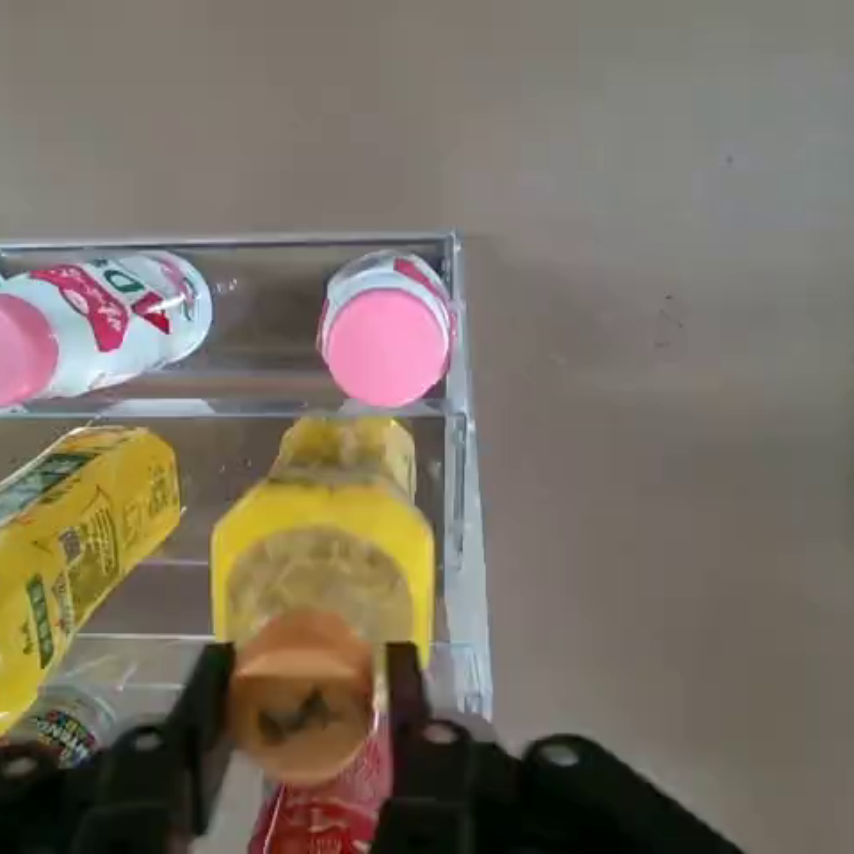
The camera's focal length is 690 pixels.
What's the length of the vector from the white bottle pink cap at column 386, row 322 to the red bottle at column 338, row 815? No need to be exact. 148 mm
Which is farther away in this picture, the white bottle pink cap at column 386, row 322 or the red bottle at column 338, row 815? It's the white bottle pink cap.
